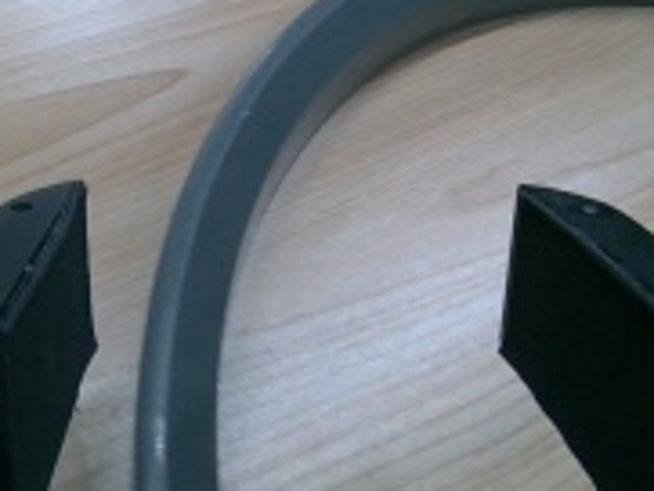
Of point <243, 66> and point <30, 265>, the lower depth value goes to point <30, 265>.
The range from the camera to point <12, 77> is 6.3 inches.
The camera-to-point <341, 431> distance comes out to 5.4 inches.
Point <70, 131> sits 6.1 inches from the camera.
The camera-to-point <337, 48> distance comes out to 6.3 inches.
